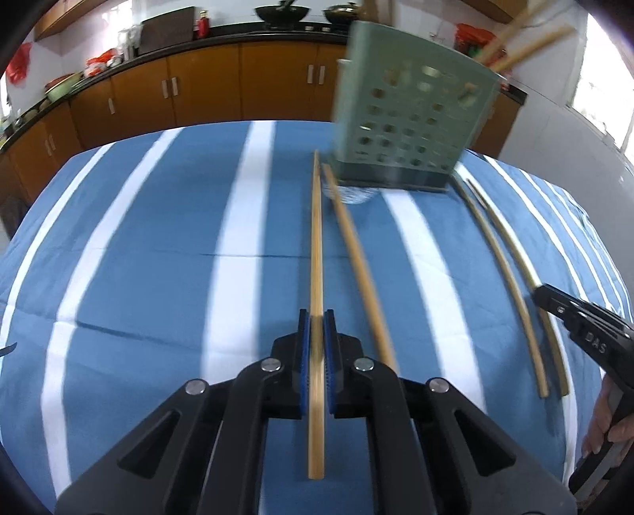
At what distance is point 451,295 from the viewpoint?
5.86 inches

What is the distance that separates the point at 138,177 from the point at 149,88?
121.2 cm

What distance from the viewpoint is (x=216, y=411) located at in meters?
0.062

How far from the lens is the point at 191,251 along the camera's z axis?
14.8cm

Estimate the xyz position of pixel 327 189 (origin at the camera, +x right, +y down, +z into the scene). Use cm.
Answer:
(0.9, -5.9, 20.2)

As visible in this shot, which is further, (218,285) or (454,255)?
(454,255)

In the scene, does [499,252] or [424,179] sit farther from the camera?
[424,179]

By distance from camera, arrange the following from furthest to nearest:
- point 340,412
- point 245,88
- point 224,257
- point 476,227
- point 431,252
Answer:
point 245,88, point 476,227, point 431,252, point 224,257, point 340,412

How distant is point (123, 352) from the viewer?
0.100 meters

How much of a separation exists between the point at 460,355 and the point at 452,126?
180mm

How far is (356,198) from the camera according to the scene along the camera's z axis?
199mm

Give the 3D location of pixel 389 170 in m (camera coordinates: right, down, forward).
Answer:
(0.065, -0.079, 0.201)

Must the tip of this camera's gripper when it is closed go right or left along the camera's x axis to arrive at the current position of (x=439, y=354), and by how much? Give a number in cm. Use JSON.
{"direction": "right", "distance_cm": 7.2}

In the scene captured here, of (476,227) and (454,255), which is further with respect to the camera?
(476,227)

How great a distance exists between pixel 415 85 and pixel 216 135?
0.750 feet

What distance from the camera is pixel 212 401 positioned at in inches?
2.50

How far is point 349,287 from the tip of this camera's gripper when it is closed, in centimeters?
3.1

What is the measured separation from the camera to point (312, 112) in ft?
3.766

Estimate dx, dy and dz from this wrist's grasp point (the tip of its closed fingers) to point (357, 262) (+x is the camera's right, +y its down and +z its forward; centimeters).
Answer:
(2.6, -3.2, 2.3)

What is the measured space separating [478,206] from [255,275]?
23.9cm

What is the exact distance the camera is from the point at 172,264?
0.461 feet

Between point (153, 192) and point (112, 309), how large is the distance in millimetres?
118

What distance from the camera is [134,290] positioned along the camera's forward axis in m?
0.124

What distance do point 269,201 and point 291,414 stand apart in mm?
155

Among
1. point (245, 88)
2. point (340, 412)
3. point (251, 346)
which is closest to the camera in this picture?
point (340, 412)

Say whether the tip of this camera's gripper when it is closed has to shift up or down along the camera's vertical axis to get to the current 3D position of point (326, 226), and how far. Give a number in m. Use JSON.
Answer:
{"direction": "up", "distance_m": 0.058}

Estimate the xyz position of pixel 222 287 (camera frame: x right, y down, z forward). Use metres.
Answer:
(-0.055, 0.017, 0.136)
